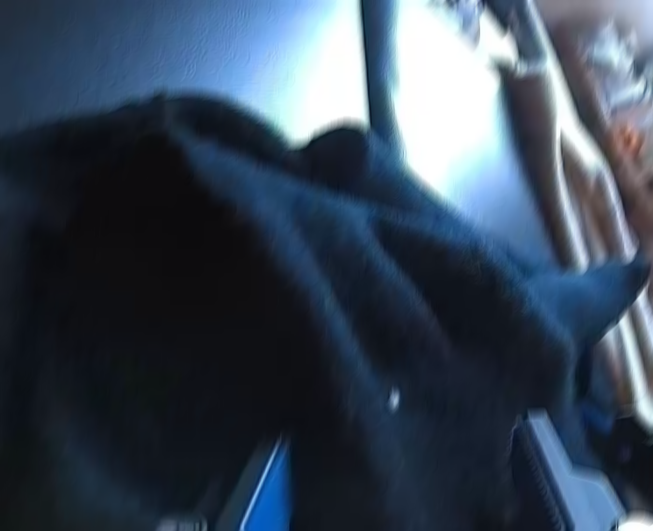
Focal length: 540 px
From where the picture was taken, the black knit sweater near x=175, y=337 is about 134 millimeters away.
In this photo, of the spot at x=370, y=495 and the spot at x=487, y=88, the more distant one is the spot at x=487, y=88.
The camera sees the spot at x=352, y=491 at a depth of 132 millimeters.
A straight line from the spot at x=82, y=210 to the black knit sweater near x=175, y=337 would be 41 millimeters long.
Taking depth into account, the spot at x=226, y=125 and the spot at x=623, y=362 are 505 millimeters apart.
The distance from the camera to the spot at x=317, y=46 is 291 millimeters.
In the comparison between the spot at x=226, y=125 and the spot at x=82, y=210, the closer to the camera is the spot at x=82, y=210.
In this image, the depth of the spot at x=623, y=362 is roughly 506 millimeters.
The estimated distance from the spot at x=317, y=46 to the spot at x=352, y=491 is 243 millimeters.
